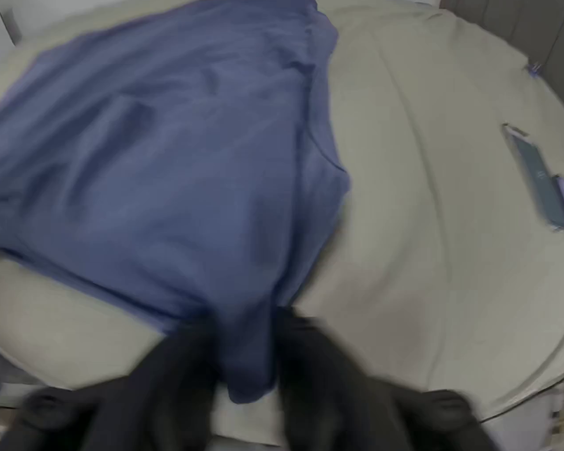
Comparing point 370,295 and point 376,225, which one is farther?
point 376,225

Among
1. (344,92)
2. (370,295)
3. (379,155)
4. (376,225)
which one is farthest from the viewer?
(344,92)

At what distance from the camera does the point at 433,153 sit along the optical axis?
18.8 cm

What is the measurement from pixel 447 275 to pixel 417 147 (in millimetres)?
111

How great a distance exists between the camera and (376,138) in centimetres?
19.8

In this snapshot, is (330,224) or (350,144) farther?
(350,144)

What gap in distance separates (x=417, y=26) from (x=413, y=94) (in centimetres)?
32.8

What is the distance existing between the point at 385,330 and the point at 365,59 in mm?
306

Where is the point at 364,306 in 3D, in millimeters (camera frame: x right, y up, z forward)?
(49, -47, 137)

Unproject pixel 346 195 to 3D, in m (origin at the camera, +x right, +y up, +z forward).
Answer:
(0.045, 0.021, 0.172)

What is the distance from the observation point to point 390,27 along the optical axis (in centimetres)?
34.5

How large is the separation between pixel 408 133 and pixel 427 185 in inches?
2.29

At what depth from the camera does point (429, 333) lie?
0.13 m

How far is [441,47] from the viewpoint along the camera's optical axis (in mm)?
308

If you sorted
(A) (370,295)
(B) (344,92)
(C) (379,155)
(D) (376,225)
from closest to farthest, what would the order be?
(A) (370,295), (D) (376,225), (C) (379,155), (B) (344,92)

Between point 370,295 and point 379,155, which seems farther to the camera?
point 379,155

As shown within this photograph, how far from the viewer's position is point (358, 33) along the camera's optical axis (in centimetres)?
32.0

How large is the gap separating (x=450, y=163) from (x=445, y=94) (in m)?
0.12

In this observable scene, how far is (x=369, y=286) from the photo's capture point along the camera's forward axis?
0.14 metres

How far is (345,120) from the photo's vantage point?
208 millimetres

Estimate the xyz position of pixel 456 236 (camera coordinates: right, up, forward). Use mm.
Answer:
(124, -10, 153)

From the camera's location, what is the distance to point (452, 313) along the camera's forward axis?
5.13 inches
